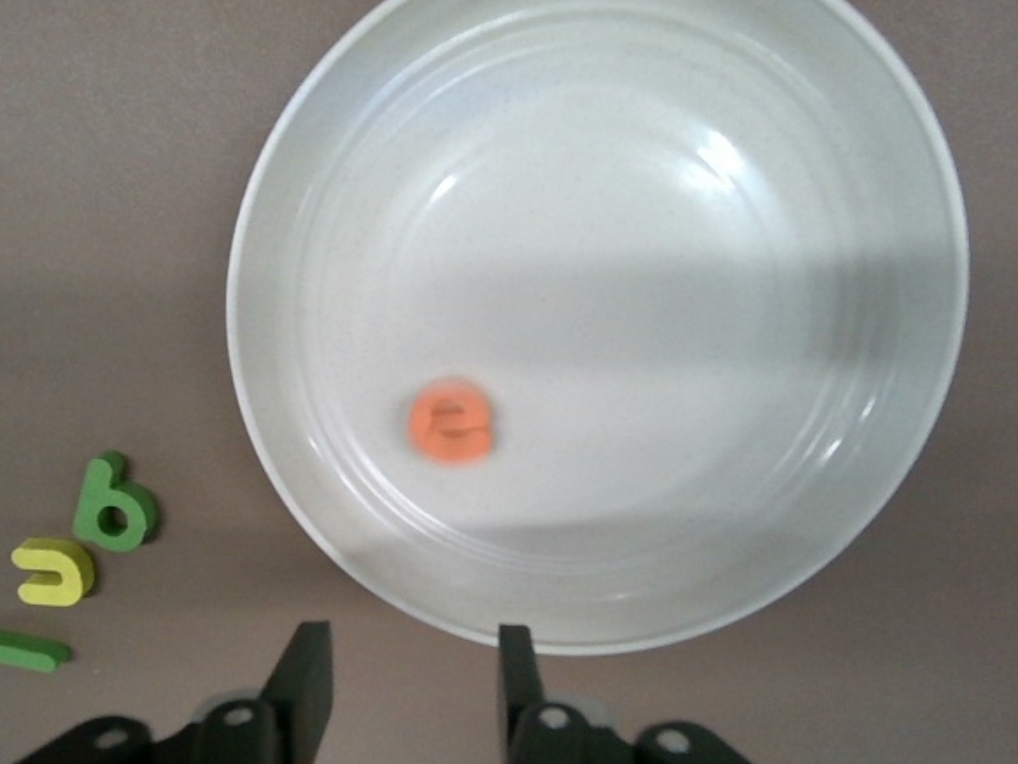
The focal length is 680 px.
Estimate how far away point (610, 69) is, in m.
0.179
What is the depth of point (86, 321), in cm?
21.4
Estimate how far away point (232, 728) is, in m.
0.113
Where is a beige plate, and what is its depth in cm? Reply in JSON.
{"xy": [808, 170], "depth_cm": 18.3}
